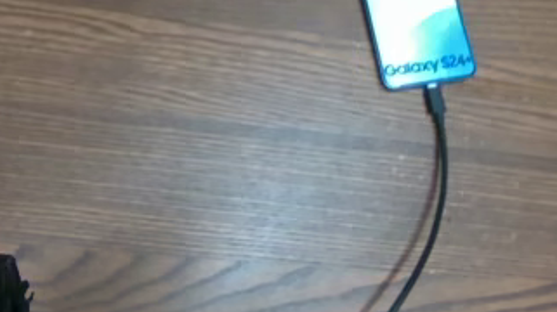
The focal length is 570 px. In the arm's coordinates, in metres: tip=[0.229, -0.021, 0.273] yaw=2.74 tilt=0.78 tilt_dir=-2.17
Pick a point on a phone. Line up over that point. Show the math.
Phone: pixel (413, 16)
Spot straight below the gripper: (209, 272)
Offset right in the picture ≈ 0.142 m
Offset up in the picture ≈ 0.186 m
Picture right, in the arm's axes = (cos(yaw), sin(yaw)) = (cos(2.74), sin(2.74)) = (-0.920, 0.391)
Picture up, in the arm's axes = (-sin(yaw), cos(yaw)) = (-0.391, -0.920)
Move = offset right × picture right + offset up × picture up = 0.142 × (-0.920, 0.391) + 0.186 × (-0.391, -0.920) = (-0.203, -0.116) m
New position = tip + move = (0.229, -0.021) + (-0.203, -0.116) = (0.026, -0.137) m
Distance to move = √((-0.203)² + (-0.116)²) = 0.234 m
Lined up before the move (within 0.02 m)? 0.234 ≥ 0.02, so no
